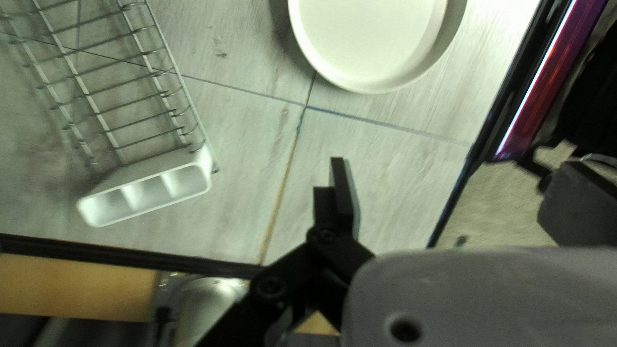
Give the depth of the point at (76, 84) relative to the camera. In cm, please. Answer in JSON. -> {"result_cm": 45.4}
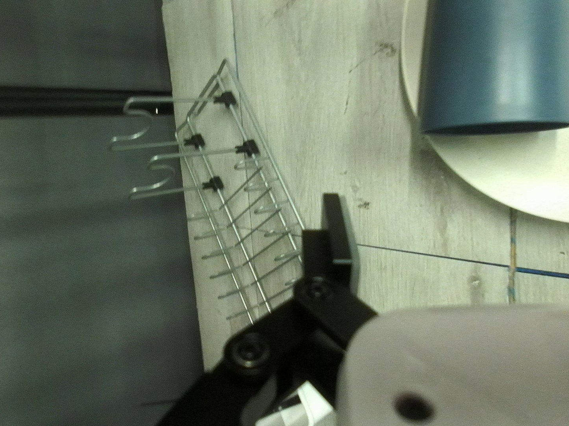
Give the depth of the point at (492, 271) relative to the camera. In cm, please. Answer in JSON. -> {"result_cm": 32.4}
